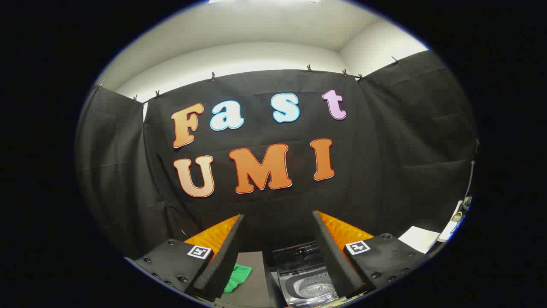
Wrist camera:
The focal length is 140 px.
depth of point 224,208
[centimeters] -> 91.1cm
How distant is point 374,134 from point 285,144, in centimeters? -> 83.7cm
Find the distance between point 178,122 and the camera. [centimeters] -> 83.9cm
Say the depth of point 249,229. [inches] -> 36.7in
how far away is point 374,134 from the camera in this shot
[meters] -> 1.010m
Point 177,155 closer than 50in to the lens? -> Yes
